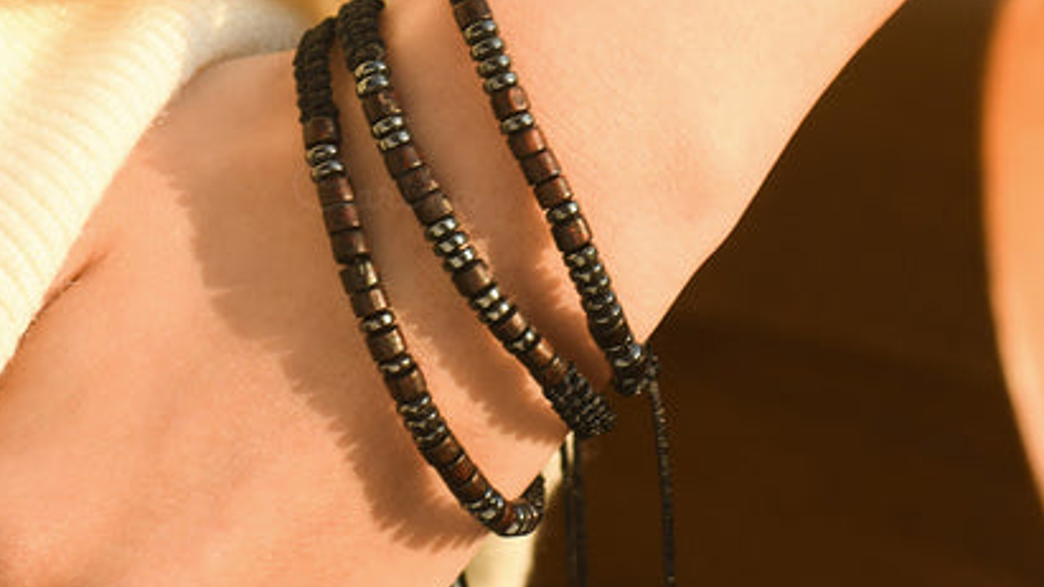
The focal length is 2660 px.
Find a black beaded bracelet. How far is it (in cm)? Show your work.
Pixel: (377, 303)
Endpoints: (301, 39), (504, 537)
Apparent size = √((504 - 301)² + (537 - 39)²) = 538 px
True size ≈ 7.4 cm
Depth = focal length × true size / apparent size = 2660 × 7.4 / 538 = 36.6 cm
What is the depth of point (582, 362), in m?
0.382
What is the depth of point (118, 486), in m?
0.365
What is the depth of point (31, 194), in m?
0.370
